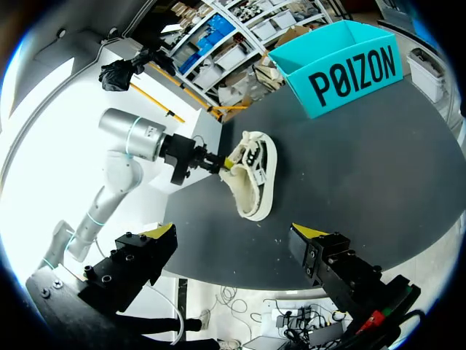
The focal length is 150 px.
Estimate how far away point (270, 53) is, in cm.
44.6
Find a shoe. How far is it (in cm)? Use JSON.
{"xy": [255, 178], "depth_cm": 33.6}
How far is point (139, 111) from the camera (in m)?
1.556
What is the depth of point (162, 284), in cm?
124.2
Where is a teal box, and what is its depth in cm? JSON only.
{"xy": [333, 65], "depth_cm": 23.4}
